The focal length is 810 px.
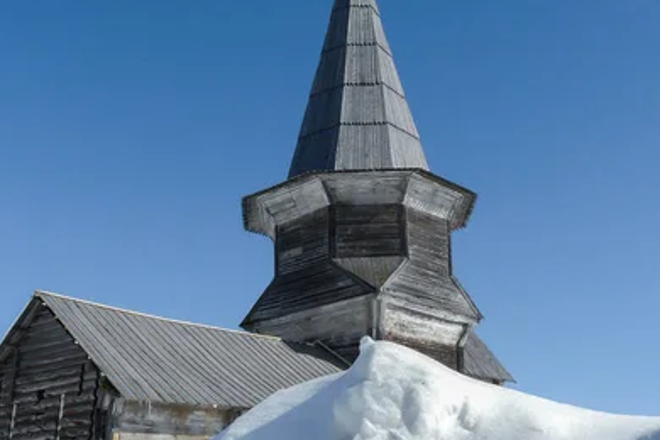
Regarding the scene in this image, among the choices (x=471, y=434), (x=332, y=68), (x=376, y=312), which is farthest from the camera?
(x=332, y=68)

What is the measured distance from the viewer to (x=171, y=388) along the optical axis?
12.3 metres

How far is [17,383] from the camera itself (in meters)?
13.6

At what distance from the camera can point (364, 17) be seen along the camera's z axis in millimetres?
21513

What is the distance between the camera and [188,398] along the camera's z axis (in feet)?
39.9

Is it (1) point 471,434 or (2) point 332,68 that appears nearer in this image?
(1) point 471,434

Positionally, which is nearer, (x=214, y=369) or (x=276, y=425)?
(x=276, y=425)

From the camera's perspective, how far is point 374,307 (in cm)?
1650

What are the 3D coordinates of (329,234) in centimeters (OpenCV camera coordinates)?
(-2, 31, 1760)

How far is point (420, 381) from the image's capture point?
4.07 meters

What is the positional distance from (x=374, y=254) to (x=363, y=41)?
6.53 m

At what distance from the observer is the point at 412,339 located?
56.4ft

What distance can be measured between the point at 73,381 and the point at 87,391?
45 centimetres

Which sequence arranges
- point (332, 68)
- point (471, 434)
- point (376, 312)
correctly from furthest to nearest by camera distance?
point (332, 68), point (376, 312), point (471, 434)

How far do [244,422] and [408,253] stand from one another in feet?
42.4

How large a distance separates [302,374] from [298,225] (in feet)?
14.3

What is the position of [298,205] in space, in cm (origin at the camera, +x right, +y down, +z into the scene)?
(-70, -32, 1819)

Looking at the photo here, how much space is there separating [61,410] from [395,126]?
34.1ft

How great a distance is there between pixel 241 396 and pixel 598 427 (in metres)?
9.48

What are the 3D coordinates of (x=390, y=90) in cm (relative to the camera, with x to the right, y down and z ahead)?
(149, -323, 2034)

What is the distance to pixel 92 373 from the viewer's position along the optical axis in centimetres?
1234

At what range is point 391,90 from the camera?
805 inches

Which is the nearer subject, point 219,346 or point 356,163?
point 219,346
